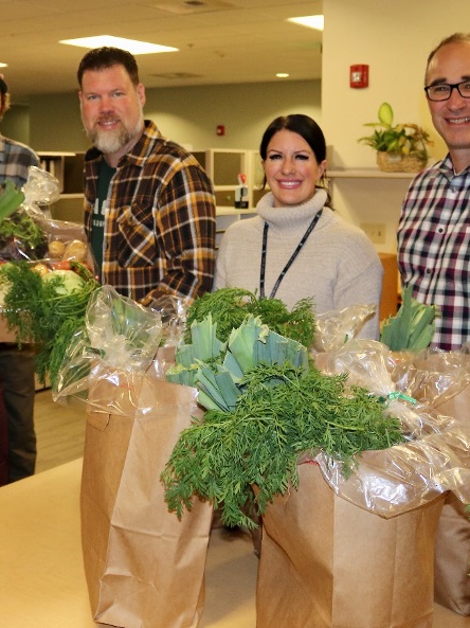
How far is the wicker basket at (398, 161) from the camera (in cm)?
489.1
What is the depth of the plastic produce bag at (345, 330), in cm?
169.9
